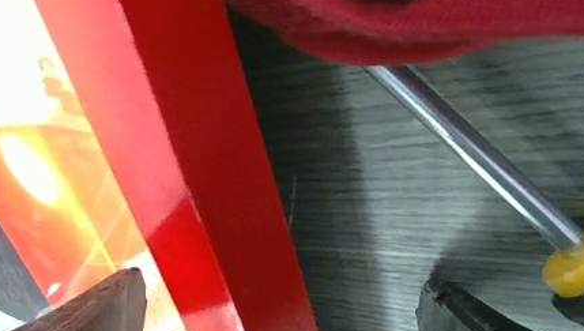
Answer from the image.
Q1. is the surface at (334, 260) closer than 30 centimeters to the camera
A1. yes

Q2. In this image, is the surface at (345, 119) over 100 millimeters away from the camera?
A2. yes

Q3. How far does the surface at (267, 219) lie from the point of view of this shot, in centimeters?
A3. 12.3 centimeters from the camera.

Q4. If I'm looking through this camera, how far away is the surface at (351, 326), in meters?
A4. It's about 0.173 meters away.

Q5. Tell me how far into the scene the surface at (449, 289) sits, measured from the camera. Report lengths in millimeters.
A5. It's roughly 130 millimeters from the lens.

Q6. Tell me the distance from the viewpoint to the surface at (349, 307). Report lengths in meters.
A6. That's 0.169 meters.

